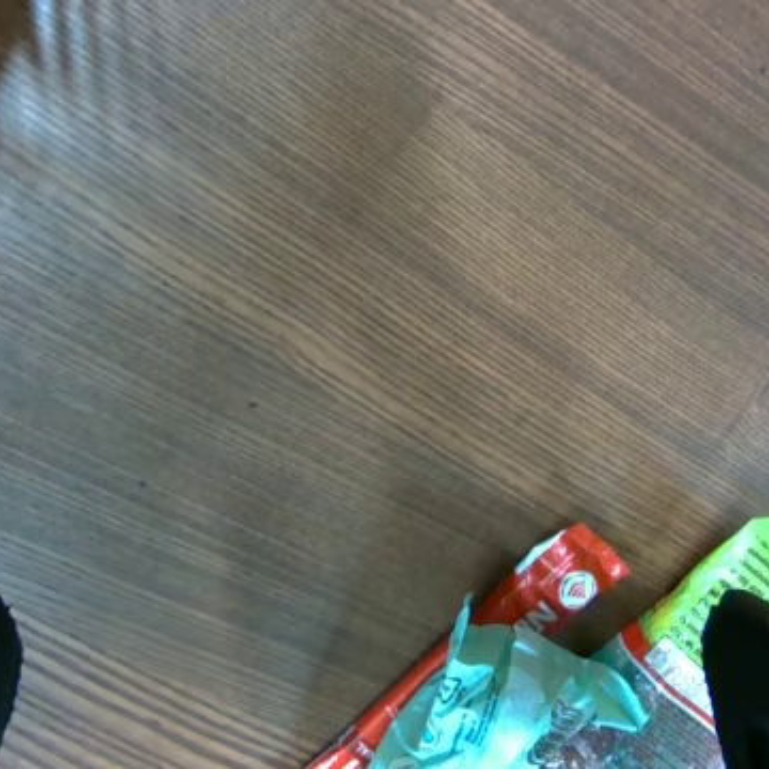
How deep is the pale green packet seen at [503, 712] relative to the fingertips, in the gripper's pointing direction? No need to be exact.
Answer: about 8 cm
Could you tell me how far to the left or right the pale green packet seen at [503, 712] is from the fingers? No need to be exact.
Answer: right by 4 cm
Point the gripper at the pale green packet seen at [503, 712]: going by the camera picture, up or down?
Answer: down
